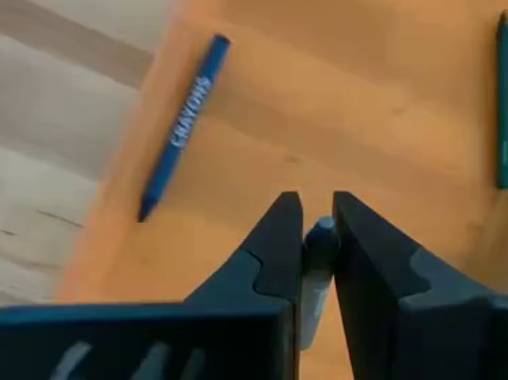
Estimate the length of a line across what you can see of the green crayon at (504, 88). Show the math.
Actual size ≈ 9.0 cm
Opposite edges: (504, 11), (504, 189)
Apparent size = 189 − 11 = 178 px
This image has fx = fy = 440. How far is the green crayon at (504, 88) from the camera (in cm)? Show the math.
Distance = focal length × actual size ÷ apparent size = 440 × 9.0 ÷ 178 = 22.2 cm
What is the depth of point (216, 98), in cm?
20.0
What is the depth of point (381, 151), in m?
0.217
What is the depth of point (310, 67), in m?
0.207
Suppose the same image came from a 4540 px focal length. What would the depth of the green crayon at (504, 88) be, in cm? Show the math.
Distance = focal length × actual size ÷ apparent size = 4540 × 9.0 ÷ 178 = 229.6 cm
